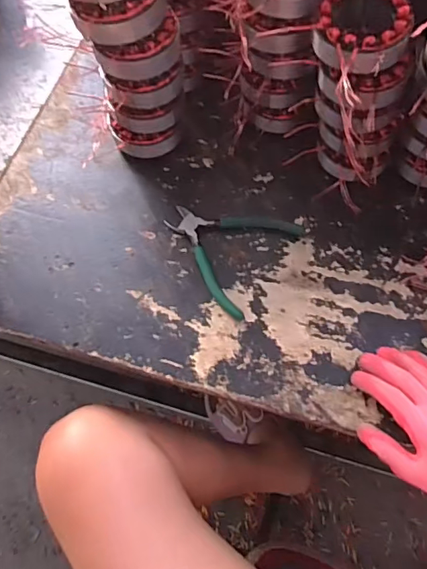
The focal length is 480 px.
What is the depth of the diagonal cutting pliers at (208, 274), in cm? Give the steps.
Edge pixels: (164, 221), (305, 234)
Physical span across the view ≈ 15.8 cm
Span in pixels = √((305 - 164)² + (234 - 221)²) = 142 px
Distance from the camera = focal length · physical span / span in pixels = 480 · 15.8 / 142 = 53.4 cm
